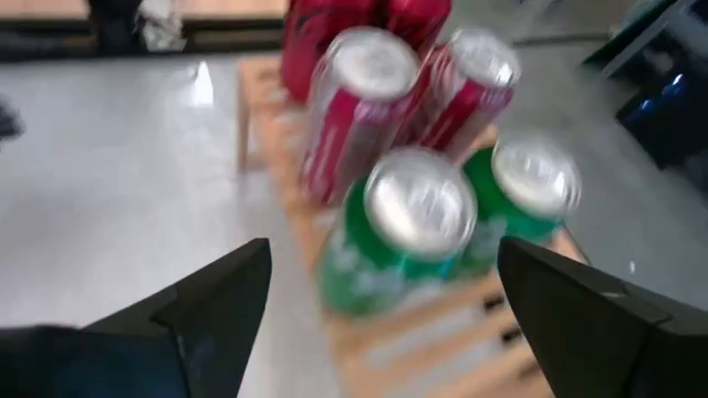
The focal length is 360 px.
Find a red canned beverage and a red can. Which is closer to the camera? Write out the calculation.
Red canned beverage: pixel (360, 103), depth ≈ 19.6 cm
Red can: pixel (416, 17), depth ≈ 26.2 cm
Compare the depths: 19.6 < 26.2
Closer to the camera: red canned beverage
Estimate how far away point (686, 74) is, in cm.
207.7
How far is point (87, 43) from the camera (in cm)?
50.7
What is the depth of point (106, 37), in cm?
49.4
